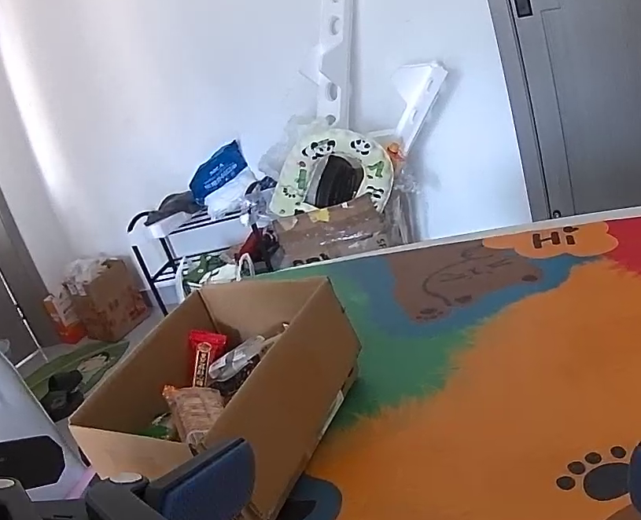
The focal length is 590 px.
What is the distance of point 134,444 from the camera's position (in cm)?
37.0

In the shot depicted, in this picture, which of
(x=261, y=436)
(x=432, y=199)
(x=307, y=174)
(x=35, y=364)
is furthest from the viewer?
(x=35, y=364)

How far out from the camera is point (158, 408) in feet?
1.633

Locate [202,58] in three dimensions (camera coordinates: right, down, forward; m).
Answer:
(-0.480, -0.779, 2.180)

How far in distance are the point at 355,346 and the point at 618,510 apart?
0.853 ft

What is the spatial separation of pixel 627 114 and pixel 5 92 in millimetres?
2739

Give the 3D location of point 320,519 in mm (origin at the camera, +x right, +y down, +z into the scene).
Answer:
(-5, 178, 381)

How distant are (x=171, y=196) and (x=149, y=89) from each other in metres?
0.459

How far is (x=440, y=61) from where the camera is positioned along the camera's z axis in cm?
191.7

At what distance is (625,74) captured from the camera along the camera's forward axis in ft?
5.677

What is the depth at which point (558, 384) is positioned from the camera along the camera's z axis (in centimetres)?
41.7

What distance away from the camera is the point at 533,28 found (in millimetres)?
1771

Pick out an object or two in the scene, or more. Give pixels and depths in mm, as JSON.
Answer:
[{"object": "colourful cartoon table mat", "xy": [580, 382], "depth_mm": 411}]

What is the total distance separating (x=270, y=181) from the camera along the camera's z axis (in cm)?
201.8

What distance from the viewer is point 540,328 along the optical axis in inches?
19.34

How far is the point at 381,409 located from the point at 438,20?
1708mm

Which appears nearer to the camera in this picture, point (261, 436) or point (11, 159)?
point (261, 436)

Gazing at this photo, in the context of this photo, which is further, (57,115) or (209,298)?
(57,115)
